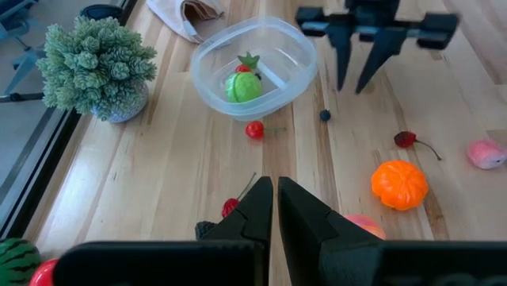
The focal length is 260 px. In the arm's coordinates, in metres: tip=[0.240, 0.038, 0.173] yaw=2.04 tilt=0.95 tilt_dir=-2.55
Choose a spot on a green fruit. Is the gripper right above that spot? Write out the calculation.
Green fruit: pixel (240, 85)
Spot straight below the gripper: (298, 264)
Error right in the image ~ -0.058 m
Error up in the image ~ 0.222 m
Image right, in the arm's axes = (cos(yaw), sin(yaw)) = (cos(2.04), sin(2.04)) = (-0.452, 0.892)
Image up, in the arm's axes = (-sin(yaw), cos(yaw)) = (-0.892, -0.452)
Move = error right * image right + error up * image up = -0.058 * (-0.452, 0.892) + 0.222 * (-0.892, -0.452) = (-0.172, -0.152) m
New position = tip + move = (0.240, 0.038) + (-0.172, -0.152) = (0.068, -0.114) m
Distance to move = sqrt((-0.172)**2 + (-0.152)**2) = 0.230 m
Lined up (within 0.02 m)? 0.230 >= 0.02, so no
